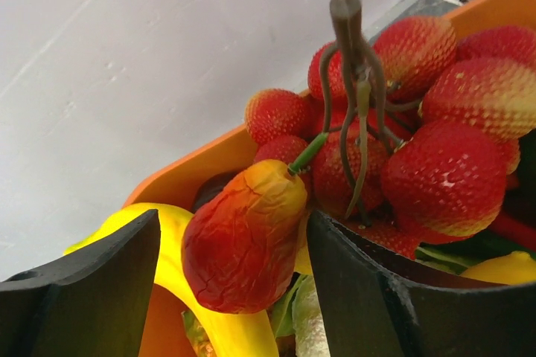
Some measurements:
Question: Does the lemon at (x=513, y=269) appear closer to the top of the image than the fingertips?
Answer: No.

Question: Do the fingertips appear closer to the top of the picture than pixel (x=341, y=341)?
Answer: Yes.

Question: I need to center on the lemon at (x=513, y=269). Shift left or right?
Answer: To center on the lemon at (x=513, y=269), the arm must translate right.

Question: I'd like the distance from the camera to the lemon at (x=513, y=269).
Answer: Seen from the camera, the lemon at (x=513, y=269) lies at a depth of 13.1cm.

